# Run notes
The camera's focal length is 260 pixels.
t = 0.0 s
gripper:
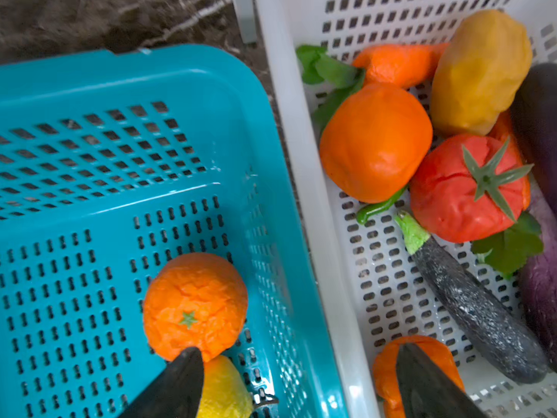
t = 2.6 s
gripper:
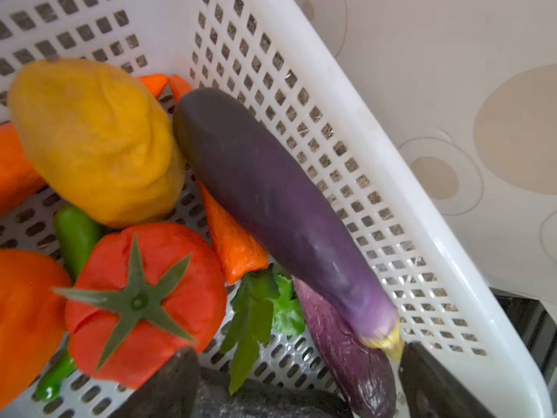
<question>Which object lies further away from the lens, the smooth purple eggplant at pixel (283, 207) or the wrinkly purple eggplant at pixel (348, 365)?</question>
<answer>the wrinkly purple eggplant</answer>
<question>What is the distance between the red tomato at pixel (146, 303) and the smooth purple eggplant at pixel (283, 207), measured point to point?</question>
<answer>7.6 cm</answer>
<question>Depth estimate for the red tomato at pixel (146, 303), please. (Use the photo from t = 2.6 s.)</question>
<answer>12.2 cm</answer>
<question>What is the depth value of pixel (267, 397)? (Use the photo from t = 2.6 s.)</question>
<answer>15.8 cm</answer>
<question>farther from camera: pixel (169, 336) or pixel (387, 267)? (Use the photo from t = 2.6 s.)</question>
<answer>pixel (387, 267)</answer>
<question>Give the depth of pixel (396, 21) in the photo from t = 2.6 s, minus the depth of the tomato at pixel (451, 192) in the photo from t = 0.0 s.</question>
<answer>4.8 cm</answer>
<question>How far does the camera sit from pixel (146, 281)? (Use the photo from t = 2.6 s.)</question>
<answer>12.4 cm</answer>
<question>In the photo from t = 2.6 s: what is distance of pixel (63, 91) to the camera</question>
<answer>11.7 cm</answer>
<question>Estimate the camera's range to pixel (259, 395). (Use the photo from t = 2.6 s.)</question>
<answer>15.8 cm</answer>
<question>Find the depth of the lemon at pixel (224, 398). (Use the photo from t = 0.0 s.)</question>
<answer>17.1 cm</answer>
